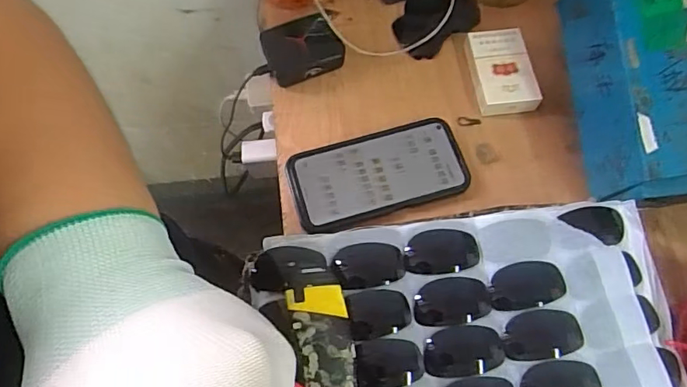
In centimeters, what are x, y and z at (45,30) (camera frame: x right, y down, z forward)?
(-15.4, -8.4, 26.5)

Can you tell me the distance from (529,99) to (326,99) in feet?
0.666

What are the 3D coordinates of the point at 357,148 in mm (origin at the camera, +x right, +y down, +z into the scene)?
(14, -44, 498)

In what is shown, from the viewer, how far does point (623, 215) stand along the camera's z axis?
39.7cm

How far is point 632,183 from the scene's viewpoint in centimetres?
41.5

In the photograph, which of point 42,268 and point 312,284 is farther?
point 312,284

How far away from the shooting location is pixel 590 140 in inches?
18.29

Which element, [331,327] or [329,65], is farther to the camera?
[329,65]

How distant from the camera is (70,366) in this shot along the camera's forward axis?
0.150 metres

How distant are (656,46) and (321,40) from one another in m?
0.300

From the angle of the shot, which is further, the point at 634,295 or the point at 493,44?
the point at 493,44

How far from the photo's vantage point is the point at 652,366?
1.150 feet

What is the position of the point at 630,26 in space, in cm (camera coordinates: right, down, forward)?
(23.0, -13.4, 41.1)

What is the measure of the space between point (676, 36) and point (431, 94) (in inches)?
8.45

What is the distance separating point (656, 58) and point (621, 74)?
1.19 inches

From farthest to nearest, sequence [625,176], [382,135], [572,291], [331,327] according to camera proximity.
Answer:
[382,135]
[625,176]
[572,291]
[331,327]

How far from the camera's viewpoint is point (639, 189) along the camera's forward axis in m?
0.414

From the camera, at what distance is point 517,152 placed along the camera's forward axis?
19.94 inches

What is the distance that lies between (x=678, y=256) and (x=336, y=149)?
332 millimetres

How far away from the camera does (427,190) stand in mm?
479

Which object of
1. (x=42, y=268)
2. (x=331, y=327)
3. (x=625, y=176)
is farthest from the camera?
(x=625, y=176)

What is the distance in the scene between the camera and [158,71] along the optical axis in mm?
826

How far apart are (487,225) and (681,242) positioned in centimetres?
22.4
